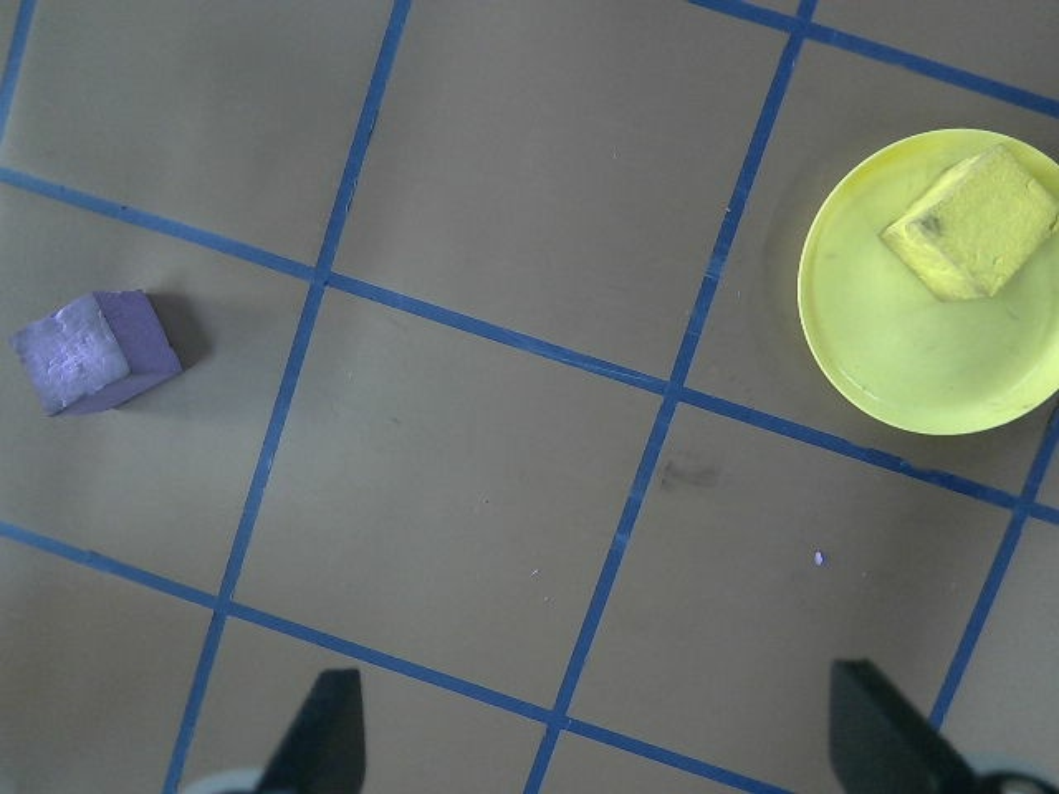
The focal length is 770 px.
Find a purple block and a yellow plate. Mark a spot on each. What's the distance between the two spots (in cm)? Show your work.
Purple block: pixel (101, 351), depth ≈ 45.8 cm
Yellow plate: pixel (935, 368), depth ≈ 48.9 cm
Gap across the image ≈ 51.6 cm
Depth gap = 48.9 − 45.8 = 3.1 cm
Straight-line distance = √(gap across the image² + depth gap²) = √(51.6² + 3.1²) = 51.7 cm
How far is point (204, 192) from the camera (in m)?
0.511
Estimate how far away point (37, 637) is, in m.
0.548
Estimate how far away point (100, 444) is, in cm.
53.1
